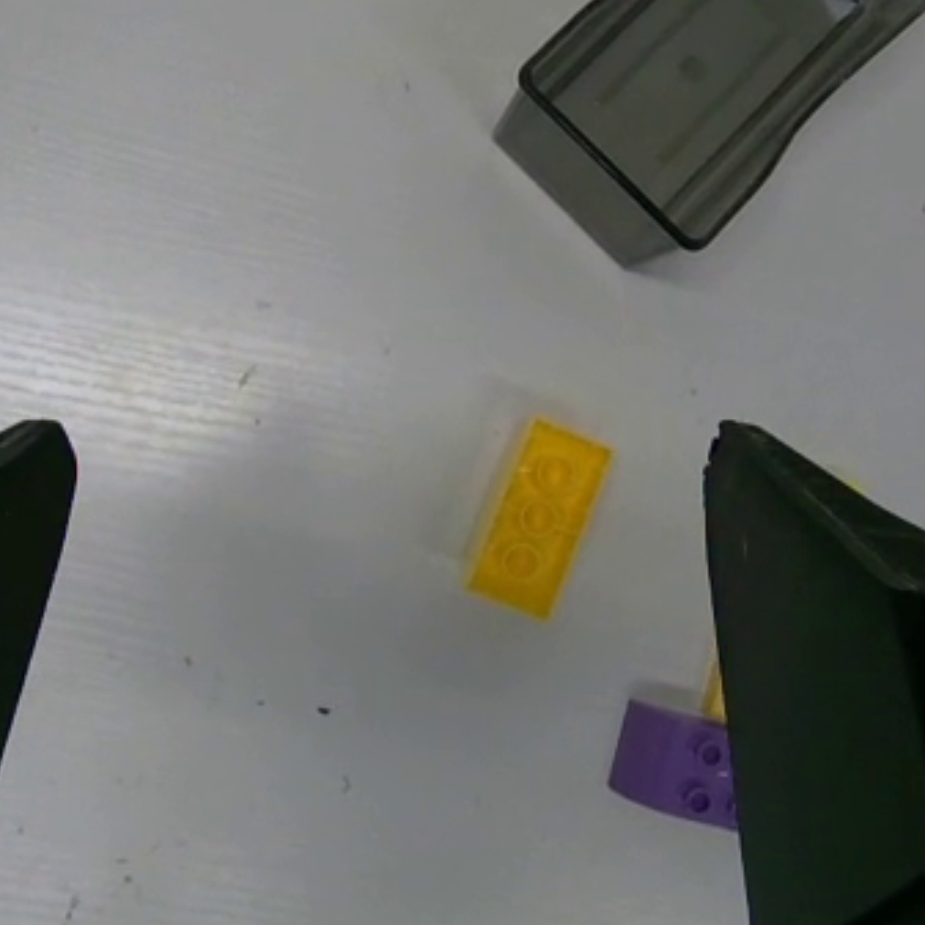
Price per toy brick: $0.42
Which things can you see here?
A yellow toy brick, a purple toy brick, a dark see-through container, part of another yellow object and two dark gripper fingers.
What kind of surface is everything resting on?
A pale, slightly marked flat surface
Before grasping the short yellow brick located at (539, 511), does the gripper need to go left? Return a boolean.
false
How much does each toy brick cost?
$0.42
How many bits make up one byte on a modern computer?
Eight bits
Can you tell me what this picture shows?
A gripper's two dark fingers are held over a pale surface with a few toy bricks and a translucent grey container on it.
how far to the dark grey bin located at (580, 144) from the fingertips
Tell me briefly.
Around 209mm to the dark grey bin located at (580, 144).
